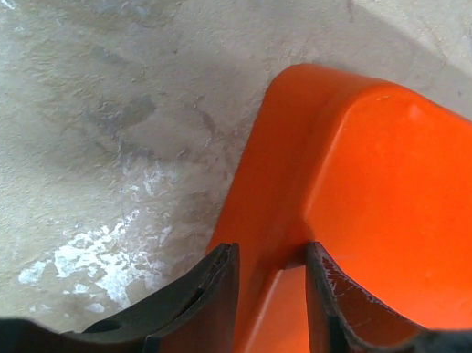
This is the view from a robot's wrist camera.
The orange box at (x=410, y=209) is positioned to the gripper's right.
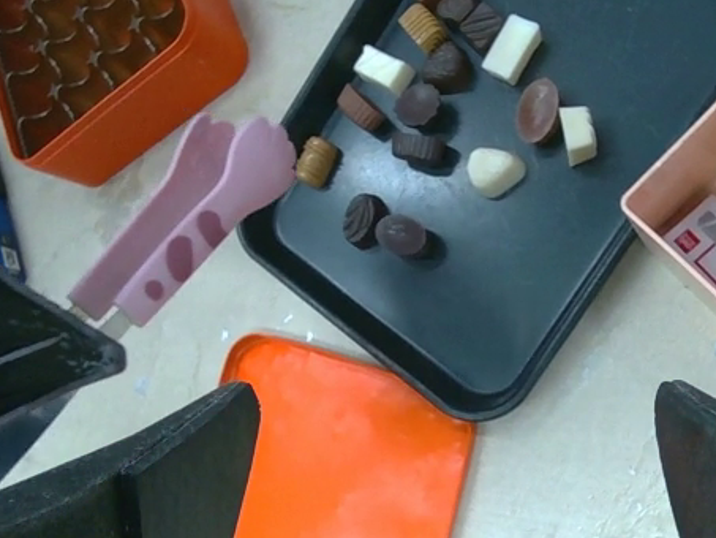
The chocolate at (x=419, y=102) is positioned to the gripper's left.
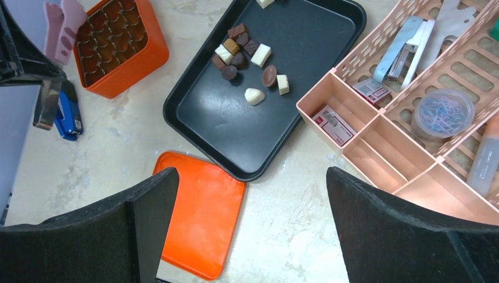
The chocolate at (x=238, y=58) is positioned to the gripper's left.
